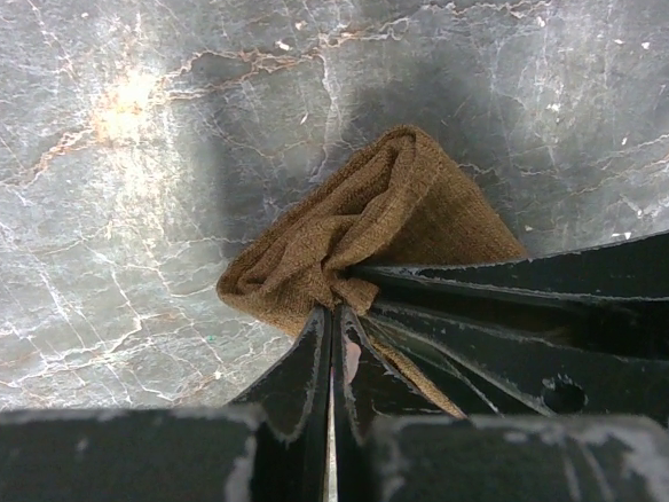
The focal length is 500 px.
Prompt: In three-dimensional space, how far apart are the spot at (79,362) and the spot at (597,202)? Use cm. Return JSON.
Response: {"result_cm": 20.4}

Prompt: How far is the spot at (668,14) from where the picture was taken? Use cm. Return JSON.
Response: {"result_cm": 15.8}

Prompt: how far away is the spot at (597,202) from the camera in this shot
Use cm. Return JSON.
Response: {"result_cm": 19.0}

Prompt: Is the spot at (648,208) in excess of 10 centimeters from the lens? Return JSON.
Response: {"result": true}

